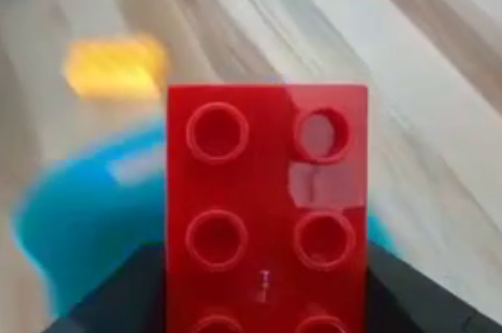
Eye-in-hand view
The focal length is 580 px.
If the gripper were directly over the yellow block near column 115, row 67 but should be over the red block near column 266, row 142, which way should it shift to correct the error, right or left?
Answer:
right
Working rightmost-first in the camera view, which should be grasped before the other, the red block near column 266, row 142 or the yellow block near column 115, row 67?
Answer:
the red block
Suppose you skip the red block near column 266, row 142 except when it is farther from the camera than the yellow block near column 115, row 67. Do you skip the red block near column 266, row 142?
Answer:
yes
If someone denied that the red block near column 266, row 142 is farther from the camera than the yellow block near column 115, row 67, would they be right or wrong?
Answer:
right
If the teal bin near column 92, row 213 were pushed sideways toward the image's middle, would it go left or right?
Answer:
right
